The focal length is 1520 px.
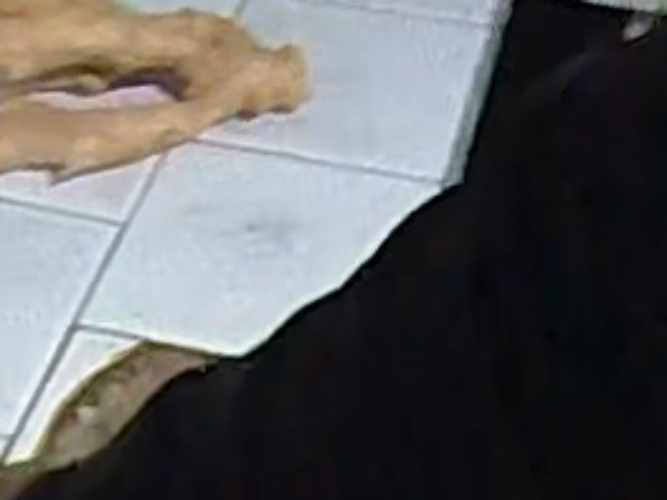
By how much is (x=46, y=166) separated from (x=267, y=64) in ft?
0.43

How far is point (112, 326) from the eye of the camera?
28.09 inches

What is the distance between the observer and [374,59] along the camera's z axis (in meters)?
0.85

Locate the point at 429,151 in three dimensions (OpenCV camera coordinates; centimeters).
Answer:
(5.1, -5.3, 81.7)

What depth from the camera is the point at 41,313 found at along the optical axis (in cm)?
72.3

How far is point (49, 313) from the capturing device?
0.72 metres

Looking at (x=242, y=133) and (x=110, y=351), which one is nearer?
(x=110, y=351)

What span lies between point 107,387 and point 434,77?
10.92 inches

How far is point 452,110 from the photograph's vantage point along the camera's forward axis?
852mm

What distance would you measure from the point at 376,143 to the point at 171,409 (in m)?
0.48

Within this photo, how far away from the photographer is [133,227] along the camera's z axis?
2.479 feet

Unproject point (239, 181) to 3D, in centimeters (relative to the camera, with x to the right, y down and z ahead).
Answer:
(-4.8, -3.5, 77.8)

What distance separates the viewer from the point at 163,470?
1.170 feet

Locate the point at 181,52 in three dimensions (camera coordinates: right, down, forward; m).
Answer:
(-0.082, -0.107, 0.818)

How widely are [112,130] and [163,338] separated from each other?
5.38 inches

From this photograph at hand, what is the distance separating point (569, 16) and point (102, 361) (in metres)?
0.62

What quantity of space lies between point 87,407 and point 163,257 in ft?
0.31

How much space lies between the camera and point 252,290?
2.408 ft

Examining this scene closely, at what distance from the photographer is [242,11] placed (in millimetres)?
855
